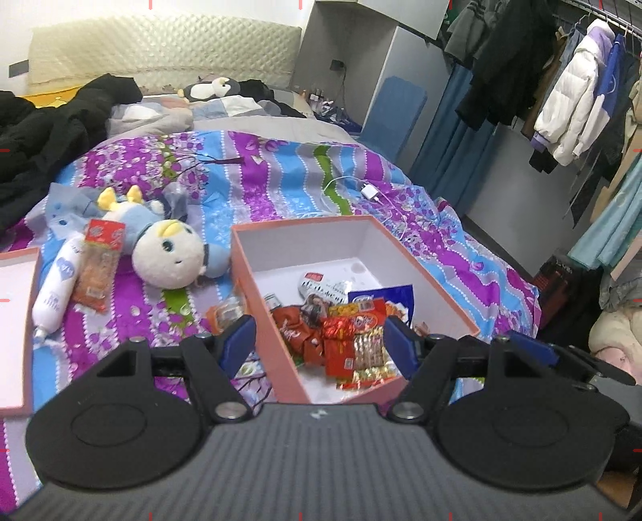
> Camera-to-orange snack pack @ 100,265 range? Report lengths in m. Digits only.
0.422
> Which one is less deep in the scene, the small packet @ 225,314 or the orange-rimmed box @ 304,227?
small packet
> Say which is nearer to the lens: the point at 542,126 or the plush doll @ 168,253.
plush doll @ 168,253
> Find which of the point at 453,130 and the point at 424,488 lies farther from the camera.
point at 453,130
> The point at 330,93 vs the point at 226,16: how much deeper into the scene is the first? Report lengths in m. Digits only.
0.756
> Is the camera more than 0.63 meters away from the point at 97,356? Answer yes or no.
No.
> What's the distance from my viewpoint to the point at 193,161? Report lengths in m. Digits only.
0.681
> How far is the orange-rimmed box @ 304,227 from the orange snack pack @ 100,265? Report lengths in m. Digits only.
0.397
